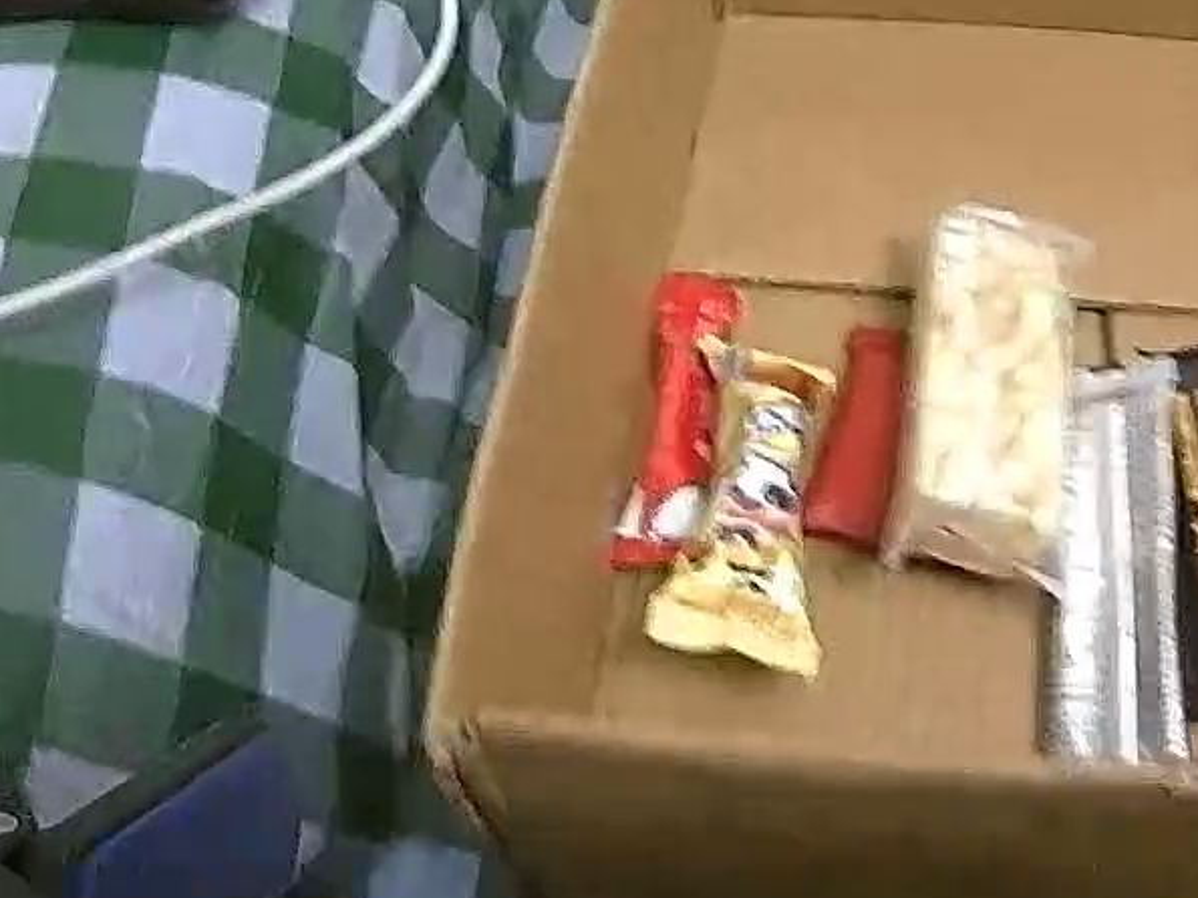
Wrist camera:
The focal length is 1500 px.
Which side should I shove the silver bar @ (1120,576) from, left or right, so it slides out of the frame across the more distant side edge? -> right
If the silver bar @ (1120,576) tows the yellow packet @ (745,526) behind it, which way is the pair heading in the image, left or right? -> right
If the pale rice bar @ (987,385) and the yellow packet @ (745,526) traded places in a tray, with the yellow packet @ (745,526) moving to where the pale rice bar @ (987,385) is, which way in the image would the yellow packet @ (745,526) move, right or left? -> right
